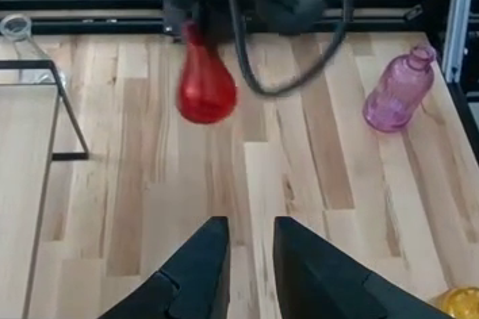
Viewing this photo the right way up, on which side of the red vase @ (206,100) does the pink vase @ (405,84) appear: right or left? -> right
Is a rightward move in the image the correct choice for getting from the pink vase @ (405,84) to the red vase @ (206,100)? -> no
